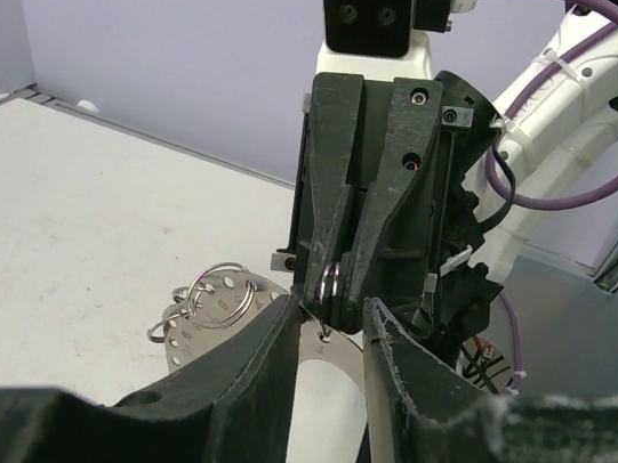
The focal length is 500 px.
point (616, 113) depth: 38.6 centimeters.
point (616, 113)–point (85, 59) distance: 81.5 centimeters.
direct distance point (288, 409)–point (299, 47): 67.8 centimeters.
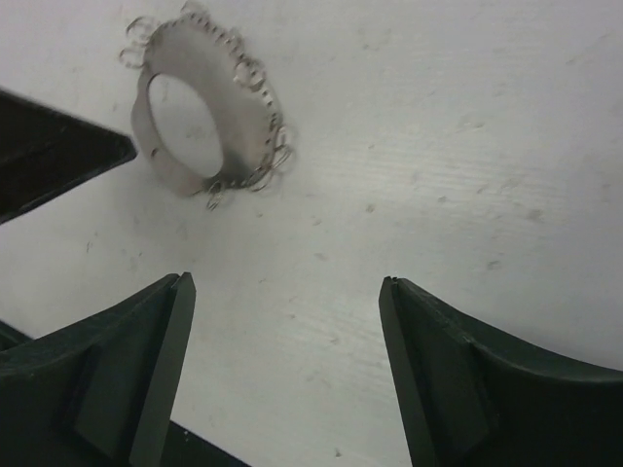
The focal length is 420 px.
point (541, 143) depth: 22.8 centimeters.
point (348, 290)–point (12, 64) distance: 45.3 centimeters.
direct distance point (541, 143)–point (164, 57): 29.2 centimeters.
